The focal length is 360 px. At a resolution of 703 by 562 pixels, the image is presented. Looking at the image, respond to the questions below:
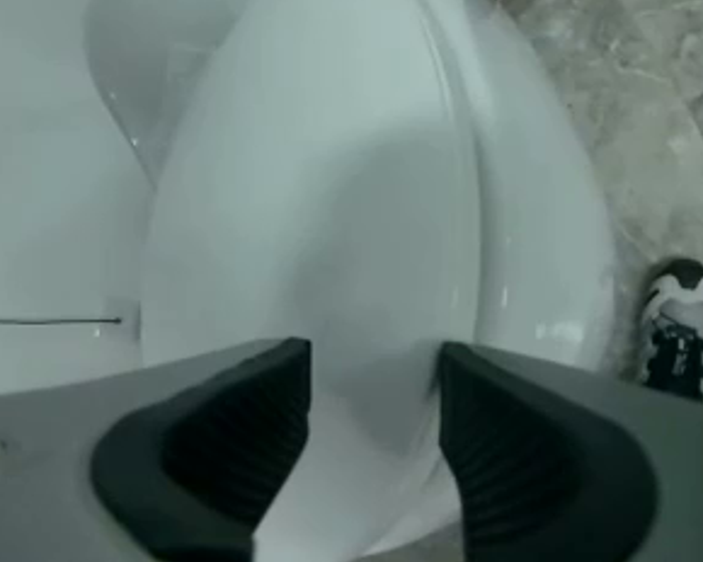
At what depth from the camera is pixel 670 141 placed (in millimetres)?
364

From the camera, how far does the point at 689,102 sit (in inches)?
13.33

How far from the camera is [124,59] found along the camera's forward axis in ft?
1.189

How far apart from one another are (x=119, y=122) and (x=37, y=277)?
0.524 meters

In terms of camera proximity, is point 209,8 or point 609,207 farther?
point 609,207

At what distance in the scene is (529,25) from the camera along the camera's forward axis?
0.520m

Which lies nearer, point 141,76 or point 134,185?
point 141,76

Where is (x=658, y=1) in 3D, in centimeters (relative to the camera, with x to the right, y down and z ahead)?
(48.3, -39.1, 34.5)

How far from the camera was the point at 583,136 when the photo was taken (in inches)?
17.98

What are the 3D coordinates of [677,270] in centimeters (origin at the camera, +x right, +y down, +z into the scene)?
(36.2, 1.3, 33.8)

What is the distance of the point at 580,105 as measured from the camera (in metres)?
0.458

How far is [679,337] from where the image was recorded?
29.5 centimetres

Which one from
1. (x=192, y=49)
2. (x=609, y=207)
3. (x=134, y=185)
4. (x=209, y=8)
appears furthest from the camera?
(x=134, y=185)

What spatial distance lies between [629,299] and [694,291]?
0.107m

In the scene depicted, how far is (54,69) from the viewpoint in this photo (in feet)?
2.389

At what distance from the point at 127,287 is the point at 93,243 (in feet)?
0.434

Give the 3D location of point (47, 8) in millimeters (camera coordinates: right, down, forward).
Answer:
(-719, -551, 544)

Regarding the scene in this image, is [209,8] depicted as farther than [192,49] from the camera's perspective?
No

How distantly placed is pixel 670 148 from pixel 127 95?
2.378 ft

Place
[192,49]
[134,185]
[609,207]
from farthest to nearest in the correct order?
[134,185], [609,207], [192,49]

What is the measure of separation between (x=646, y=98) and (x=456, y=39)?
44.6cm

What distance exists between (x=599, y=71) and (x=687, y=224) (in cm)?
26.9

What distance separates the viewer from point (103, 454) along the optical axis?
5.3 centimetres
